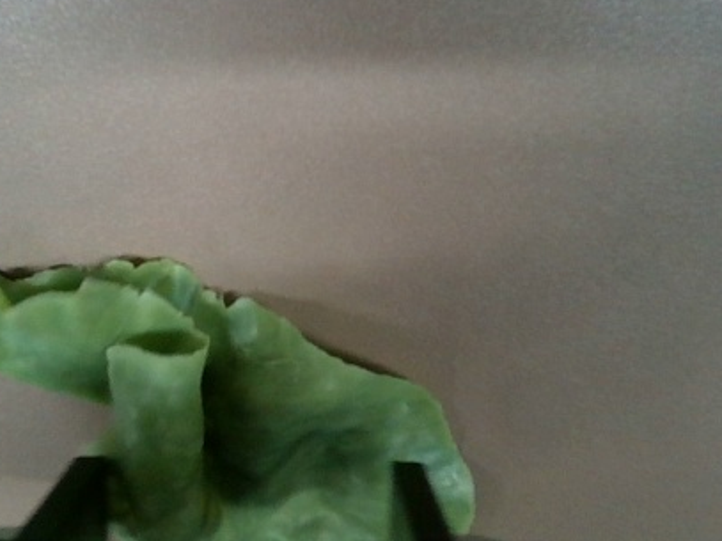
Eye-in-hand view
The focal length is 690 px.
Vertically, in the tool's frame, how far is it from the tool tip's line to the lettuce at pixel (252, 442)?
0.021m up
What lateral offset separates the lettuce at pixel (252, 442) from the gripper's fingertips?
0.002m right
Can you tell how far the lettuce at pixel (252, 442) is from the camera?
0.150m
